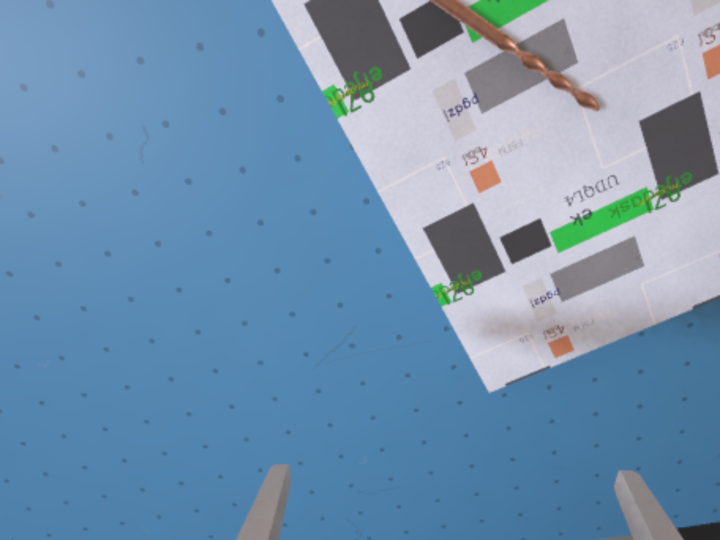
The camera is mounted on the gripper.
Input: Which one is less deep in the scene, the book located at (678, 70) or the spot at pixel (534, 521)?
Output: The book located at (678, 70)
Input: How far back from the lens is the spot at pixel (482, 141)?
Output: 12.6 centimeters
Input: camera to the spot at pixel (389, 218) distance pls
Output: 16.2 centimeters
